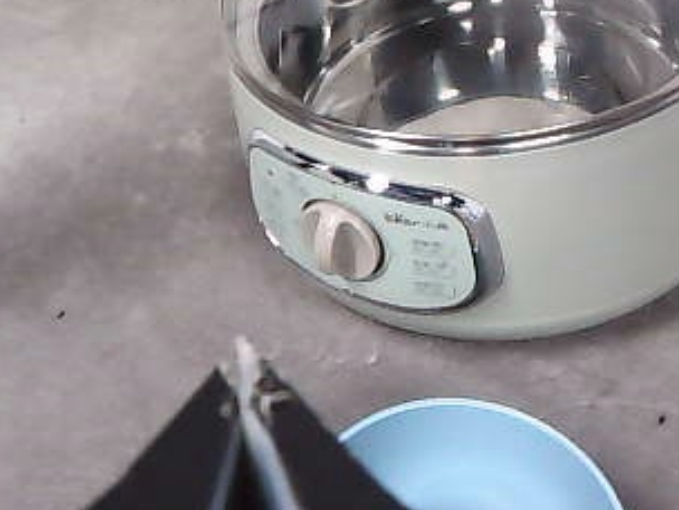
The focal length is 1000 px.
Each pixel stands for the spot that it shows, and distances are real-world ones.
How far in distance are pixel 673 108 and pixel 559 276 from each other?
0.268ft

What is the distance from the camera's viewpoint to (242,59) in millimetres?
438

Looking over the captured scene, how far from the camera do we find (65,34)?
0.71 metres

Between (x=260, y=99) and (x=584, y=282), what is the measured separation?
0.505 ft

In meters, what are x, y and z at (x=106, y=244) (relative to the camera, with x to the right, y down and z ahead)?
(-0.133, -0.005, 0.565)

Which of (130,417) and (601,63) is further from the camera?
(601,63)

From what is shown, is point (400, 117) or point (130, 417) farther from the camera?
point (400, 117)

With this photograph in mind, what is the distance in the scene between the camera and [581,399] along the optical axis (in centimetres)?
45.7

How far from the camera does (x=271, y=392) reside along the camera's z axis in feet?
0.40

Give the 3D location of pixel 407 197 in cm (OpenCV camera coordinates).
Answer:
(2.6, -2.2, 39.4)

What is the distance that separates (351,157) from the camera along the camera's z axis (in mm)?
397

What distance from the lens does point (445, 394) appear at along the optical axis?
46.8 centimetres

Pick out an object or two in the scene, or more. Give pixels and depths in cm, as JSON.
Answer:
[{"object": "bowl", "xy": [407, 452], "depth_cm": 41.0}, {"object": "steamer", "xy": [519, 222], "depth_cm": 39.7}]

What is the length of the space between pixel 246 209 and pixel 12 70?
24.5 cm

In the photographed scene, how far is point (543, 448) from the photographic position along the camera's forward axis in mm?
391

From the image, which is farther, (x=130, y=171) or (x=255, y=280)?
(x=130, y=171)

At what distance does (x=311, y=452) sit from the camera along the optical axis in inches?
4.11

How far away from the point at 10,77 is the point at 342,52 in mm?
287
